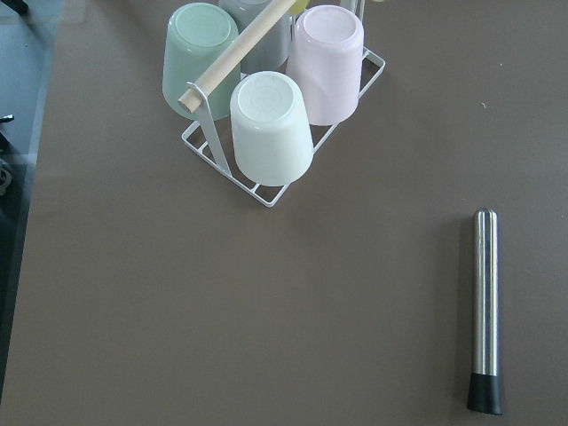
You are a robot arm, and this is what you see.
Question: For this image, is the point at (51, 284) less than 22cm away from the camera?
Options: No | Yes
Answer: No

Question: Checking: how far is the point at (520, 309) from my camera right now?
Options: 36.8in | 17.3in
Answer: 17.3in

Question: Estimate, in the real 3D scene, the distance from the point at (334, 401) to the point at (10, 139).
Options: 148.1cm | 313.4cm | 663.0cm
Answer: 148.1cm

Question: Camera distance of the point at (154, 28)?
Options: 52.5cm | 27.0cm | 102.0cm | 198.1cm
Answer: 52.5cm

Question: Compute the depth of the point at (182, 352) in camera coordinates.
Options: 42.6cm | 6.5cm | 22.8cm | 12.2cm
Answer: 42.6cm

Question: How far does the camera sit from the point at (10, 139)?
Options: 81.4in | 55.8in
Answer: 55.8in

